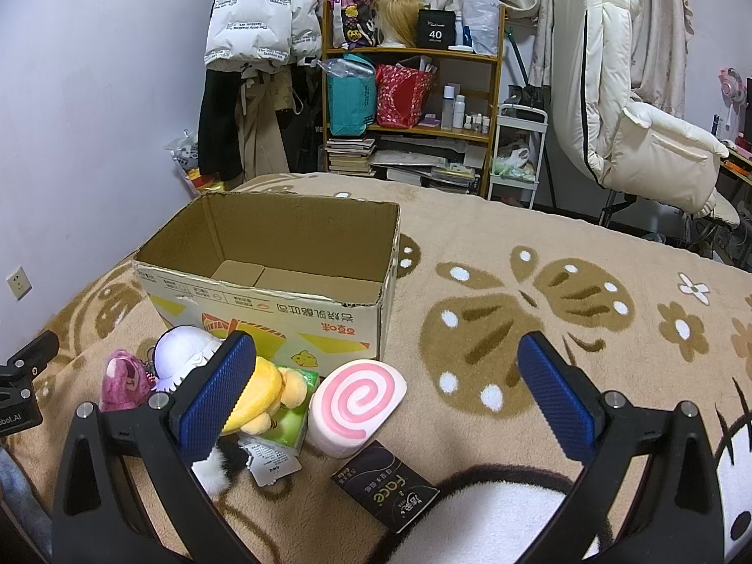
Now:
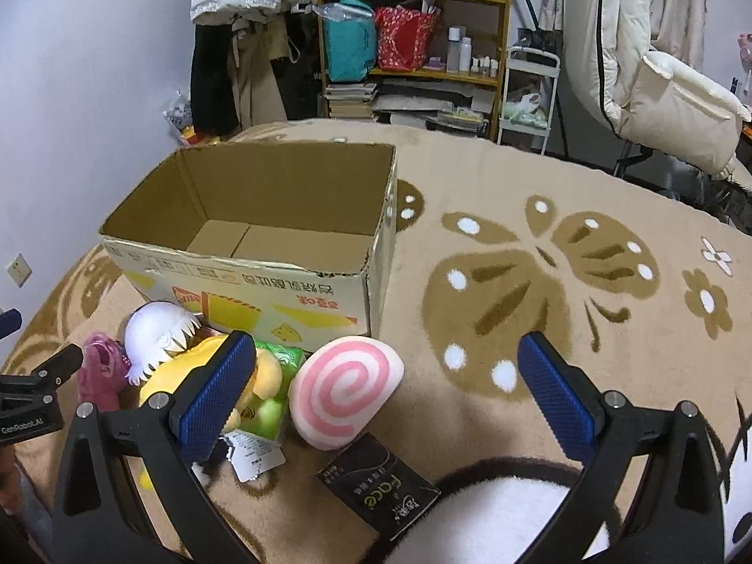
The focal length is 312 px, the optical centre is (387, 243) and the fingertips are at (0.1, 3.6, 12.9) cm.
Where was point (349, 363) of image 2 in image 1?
[362, 380]
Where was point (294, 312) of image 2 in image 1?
[315, 338]
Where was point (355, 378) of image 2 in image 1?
[366, 393]
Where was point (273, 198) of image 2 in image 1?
[289, 245]
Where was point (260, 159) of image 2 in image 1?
[280, 209]
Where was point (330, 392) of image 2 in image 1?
[346, 403]
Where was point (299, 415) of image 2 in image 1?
[320, 420]
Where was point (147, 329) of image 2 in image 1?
[180, 347]
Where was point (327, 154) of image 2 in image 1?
[341, 209]
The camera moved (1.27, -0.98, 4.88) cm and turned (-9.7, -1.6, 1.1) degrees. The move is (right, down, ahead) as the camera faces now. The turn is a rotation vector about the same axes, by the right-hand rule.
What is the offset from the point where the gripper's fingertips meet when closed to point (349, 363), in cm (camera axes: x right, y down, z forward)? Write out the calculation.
Same point in image 1: (362, 380)
Lens distortion: too large to triangulate
Depth by eye ≈ 18.3 cm
Right of the camera ≈ -2.3 cm
Down from the camera ≈ 7.5 cm
Offset = (right, down, depth) − fingertips = (-2.3, 7.5, 18.3) − (0.1, 3.6, 12.9) = (-2.4, 3.9, 5.4) cm
Would the fingertips close on that exact spot? no
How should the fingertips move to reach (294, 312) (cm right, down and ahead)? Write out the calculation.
Same point in image 1: (315, 338)
Lens distortion: small
Without the rotation = (315, 338) rotated by (9.7, 1.6, -1.1) degrees = (328, 283)
Shift in x = 328 − 294 = 34 px
Pixels from centre = 328 − 387 = -59 px
Depth = (focal length × move right − pixels from centre × move ahead) / shift = (312 × 1.27 − (-59) × 4.88) / 34 = (396.24 − (-287.92)) / 34 = 684.16 / 34 = 20.1 cm
Right of the camera ≈ -6.3 cm
Down from the camera ≈ 4.6 cm
Offset = (right, down, depth) − fingertips = (-6.3, 4.6, 20.1) − (0.1, 3.6, 12.9) = (-6.4, 1.0, 7.2) cm
Would the fingertips close on that exact spot? no
